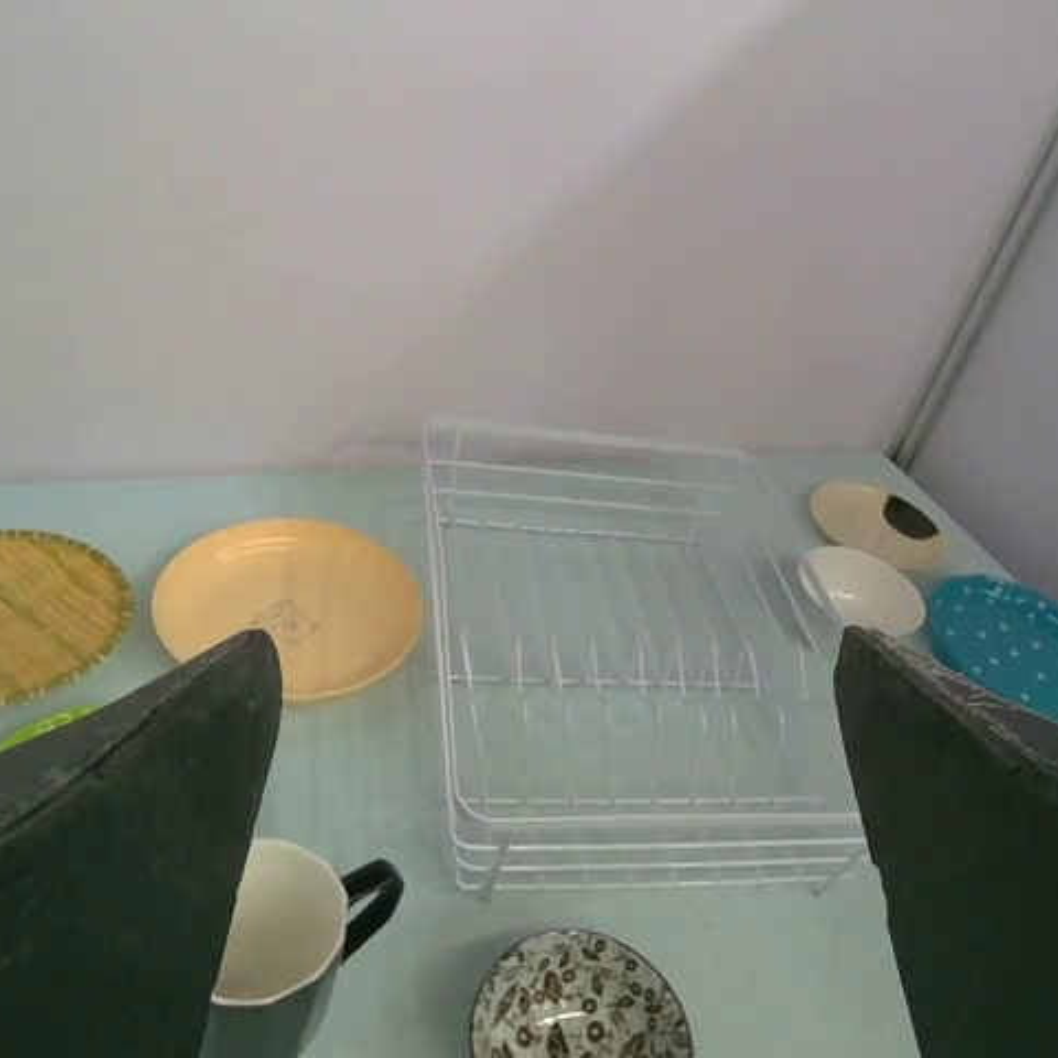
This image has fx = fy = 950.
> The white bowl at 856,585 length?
12.4 cm
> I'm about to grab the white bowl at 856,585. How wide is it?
6.7 cm
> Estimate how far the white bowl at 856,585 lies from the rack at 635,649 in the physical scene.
23.2 cm
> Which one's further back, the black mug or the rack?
The rack
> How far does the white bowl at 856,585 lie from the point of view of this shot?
88.5 cm
